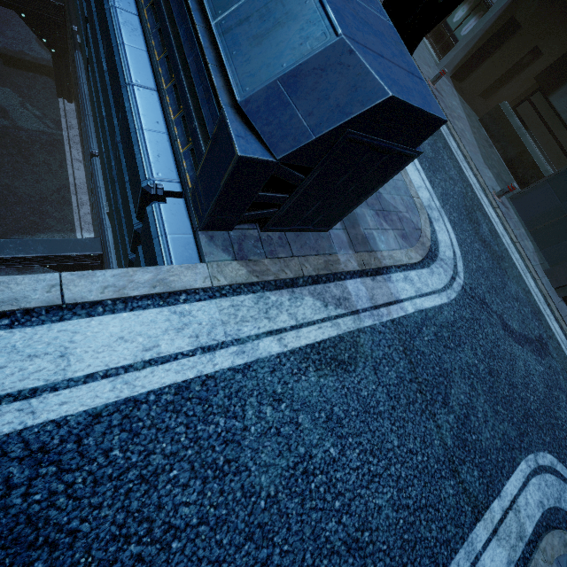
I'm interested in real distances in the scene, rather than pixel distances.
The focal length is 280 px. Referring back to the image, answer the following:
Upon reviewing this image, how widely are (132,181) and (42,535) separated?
141 inches

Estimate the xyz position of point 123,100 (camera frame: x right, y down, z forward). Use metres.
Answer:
(-2.07, -2.37, 3.68)

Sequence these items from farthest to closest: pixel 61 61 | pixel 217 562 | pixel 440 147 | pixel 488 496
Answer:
pixel 61 61, pixel 440 147, pixel 488 496, pixel 217 562

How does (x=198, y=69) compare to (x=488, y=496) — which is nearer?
(x=198, y=69)

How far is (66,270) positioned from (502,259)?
13.4 m

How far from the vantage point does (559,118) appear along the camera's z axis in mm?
10672

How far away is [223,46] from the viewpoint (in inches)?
98.6

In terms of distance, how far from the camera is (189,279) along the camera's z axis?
2.88m

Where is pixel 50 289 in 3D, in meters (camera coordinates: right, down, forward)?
(-1.85, 0.05, 2.26)

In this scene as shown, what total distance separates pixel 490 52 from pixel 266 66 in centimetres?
1563

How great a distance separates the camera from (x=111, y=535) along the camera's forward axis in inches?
75.8

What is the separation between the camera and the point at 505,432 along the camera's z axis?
4.69 metres

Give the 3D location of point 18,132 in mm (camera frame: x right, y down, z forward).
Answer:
(-13220, -7526, 14125)

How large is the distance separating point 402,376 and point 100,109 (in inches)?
296

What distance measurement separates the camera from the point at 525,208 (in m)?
9.75

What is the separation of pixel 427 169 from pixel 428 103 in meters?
5.49

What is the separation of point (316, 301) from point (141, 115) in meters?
3.24

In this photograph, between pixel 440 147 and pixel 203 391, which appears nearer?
pixel 203 391

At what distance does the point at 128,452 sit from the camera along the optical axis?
214 centimetres

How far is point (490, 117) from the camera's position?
12.0m

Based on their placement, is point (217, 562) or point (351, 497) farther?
point (351, 497)

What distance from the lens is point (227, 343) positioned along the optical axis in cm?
285

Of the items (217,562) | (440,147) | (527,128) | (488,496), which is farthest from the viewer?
(527,128)
